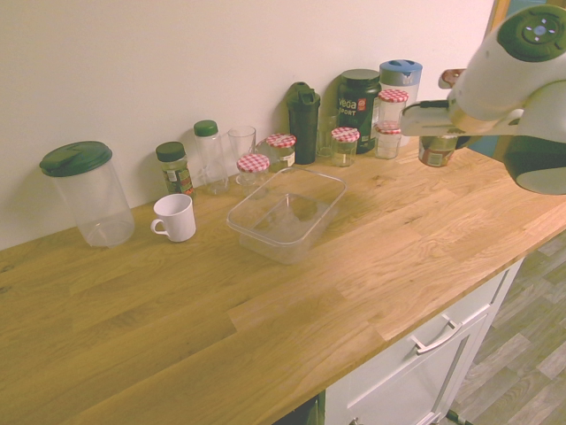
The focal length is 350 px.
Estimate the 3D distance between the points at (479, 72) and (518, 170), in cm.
12.5
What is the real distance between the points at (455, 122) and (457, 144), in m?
0.171
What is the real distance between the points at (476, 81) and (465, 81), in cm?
2.2
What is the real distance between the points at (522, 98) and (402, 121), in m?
0.176
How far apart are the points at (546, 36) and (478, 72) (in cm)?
6.7
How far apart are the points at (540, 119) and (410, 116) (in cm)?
18.5
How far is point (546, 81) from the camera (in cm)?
39.8
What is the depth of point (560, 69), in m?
0.376
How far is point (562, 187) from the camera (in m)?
0.398
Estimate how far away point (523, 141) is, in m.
0.409
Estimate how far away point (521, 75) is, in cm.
37.7
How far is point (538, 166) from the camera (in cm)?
39.3
